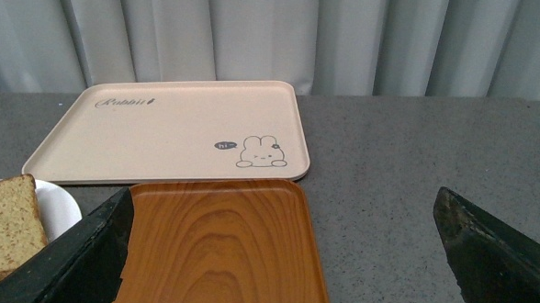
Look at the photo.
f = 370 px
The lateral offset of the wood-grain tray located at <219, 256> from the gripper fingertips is 1.4 inches left.
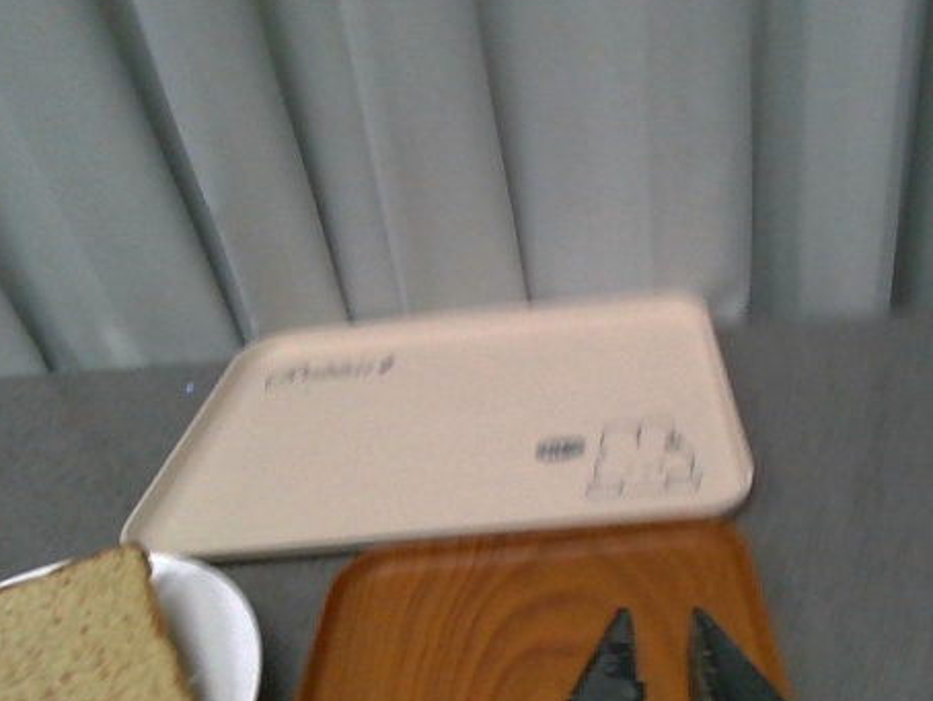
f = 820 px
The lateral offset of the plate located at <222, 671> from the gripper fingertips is 6.6 inches left.
